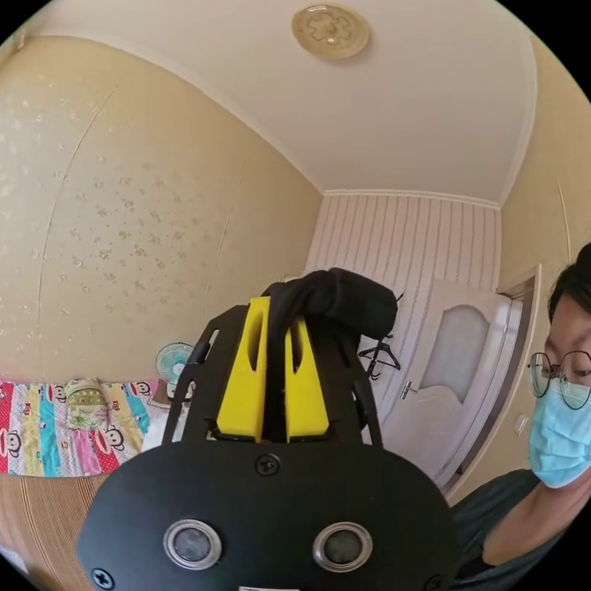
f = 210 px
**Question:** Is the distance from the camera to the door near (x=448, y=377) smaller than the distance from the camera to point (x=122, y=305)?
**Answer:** no

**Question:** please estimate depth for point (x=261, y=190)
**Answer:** approx. 2.03 m

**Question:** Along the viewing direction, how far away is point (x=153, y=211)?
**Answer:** approx. 1.25 m

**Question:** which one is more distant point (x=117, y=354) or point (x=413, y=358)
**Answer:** point (x=413, y=358)

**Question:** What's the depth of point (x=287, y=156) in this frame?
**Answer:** approx. 2.18 m

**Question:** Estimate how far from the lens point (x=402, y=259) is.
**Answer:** approx. 2.29 m

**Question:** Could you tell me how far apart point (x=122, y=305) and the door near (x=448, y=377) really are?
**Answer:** approx. 3.15 m

